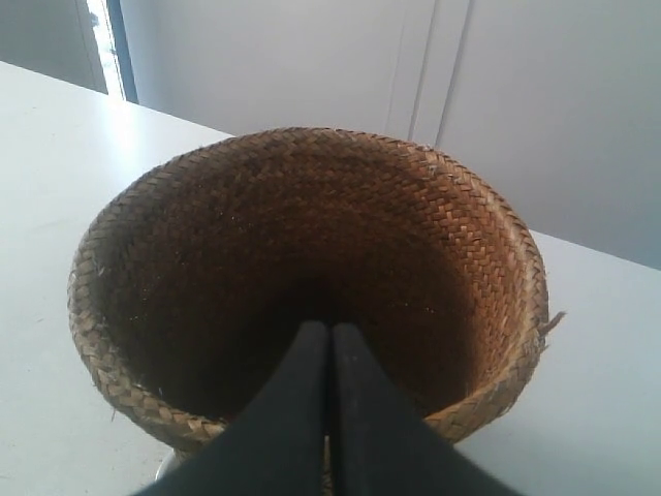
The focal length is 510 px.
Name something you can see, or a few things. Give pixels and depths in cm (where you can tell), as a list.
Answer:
- tray (165, 468)
- basket (454, 237): 36.8 cm

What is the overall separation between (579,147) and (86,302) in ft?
3.767

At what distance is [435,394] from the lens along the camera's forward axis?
439 millimetres

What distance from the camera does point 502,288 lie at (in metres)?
0.310

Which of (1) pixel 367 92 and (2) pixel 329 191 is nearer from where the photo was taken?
(2) pixel 329 191

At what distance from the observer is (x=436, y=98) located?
1248 millimetres

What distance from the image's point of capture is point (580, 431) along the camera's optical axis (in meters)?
0.468

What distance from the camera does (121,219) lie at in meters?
0.307

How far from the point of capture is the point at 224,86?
148.8 centimetres

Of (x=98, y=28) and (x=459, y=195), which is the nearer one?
(x=459, y=195)

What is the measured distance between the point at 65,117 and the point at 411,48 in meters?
0.761

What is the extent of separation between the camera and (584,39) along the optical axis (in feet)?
3.377

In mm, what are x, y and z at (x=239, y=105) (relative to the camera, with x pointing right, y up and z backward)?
(-267, 357, -1512)

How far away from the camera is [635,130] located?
1.078 meters

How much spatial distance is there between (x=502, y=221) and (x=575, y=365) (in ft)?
0.949

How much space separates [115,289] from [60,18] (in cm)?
126.9

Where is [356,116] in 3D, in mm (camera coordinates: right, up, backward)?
(74, 296, -1368)
